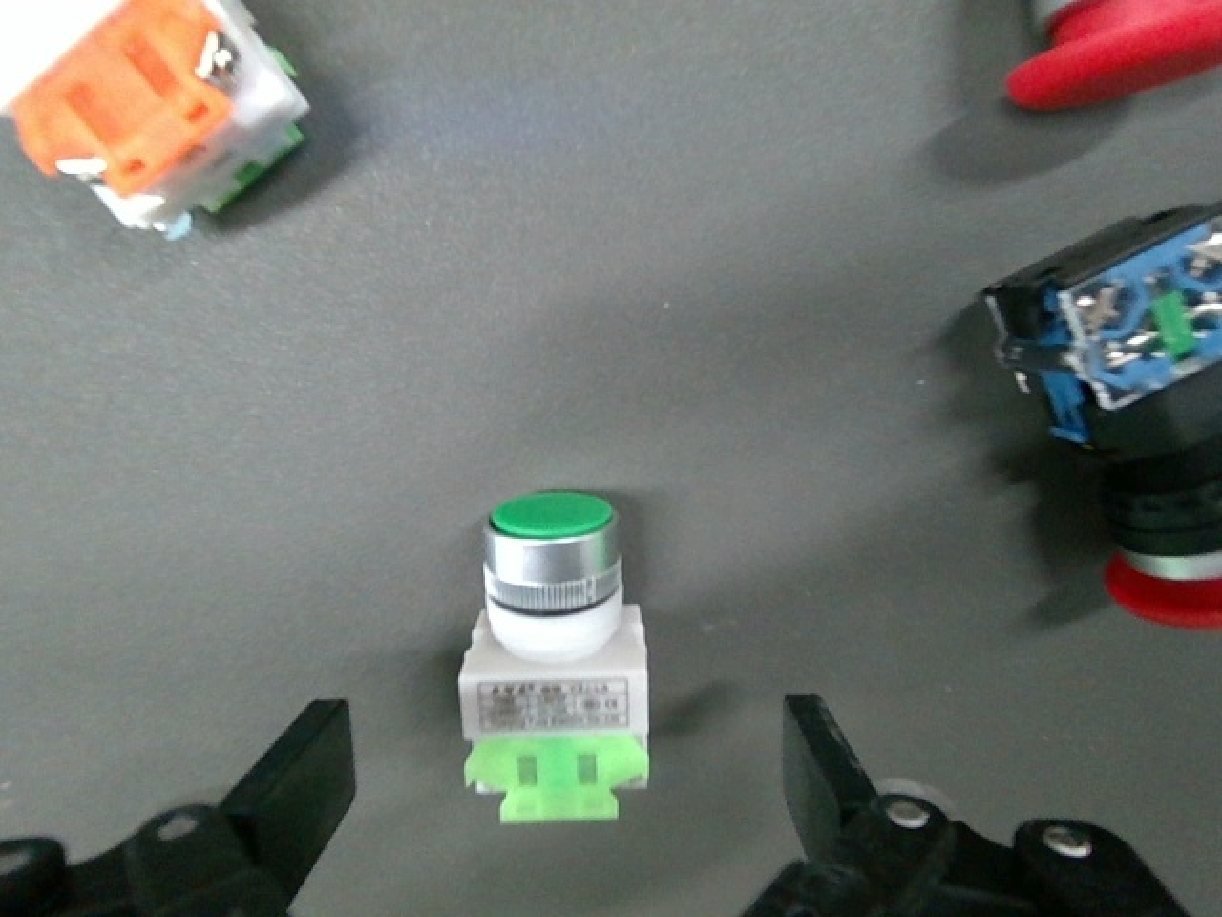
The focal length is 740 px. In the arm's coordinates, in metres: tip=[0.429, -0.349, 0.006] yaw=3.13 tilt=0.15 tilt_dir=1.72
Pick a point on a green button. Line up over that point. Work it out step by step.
Green button: pixel (552, 660)
Spot straight below the gripper: (570, 746)
Offset right in the image ≈ -0.001 m
Offset up in the image ≈ 0.028 m
Image right, in the arm's axes = (cos(yaw), sin(yaw)) = (cos(3.13), sin(3.13)) = (-1.000, 0.012)
Image up, in the arm's axes = (-sin(yaw), cos(yaw)) = (-0.012, -1.000)
Move = offset right * image right + offset up * image up = -0.001 * (-1.000, 0.012) + 0.028 * (-0.012, -1.000) = (0.001, -0.028) m
New position = tip + move = (0.429, -0.349) + (0.001, -0.028) = (0.430, -0.377) m
Length of the move = sqrt(0.001^2 + (-0.028)^2) = 0.028 m
Lined up already (within 0.02 m)? 0.028 >= 0.02, so no
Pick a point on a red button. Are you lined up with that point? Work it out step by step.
Red button: pixel (1127, 60)
Spot straight below the gripper: (570, 746)
Offset right in the image ≈ 0.094 m
Offset up in the image ≈ 0.132 m
Image right, in the arm's axes = (cos(yaw), sin(yaw)) = (cos(3.13), sin(3.13)) = (-1.000, 0.012)
Image up, in the arm's axes = (-sin(yaw), cos(yaw)) = (-0.012, -1.000)
Move = offset right * image right + offset up * image up = 0.094 * (-1.000, 0.012) + 0.132 * (-0.012, -1.000) = (-0.096, -0.131) m
New position = tip + move = (0.429, -0.349) + (-0.096, -0.131) = (0.333, -0.480) m
Length of the move = sqrt((-0.096)^2 + (-0.131)^2) = 0.162 m
Lined up (within 0.02 m)? 0.162 >= 0.02, so no
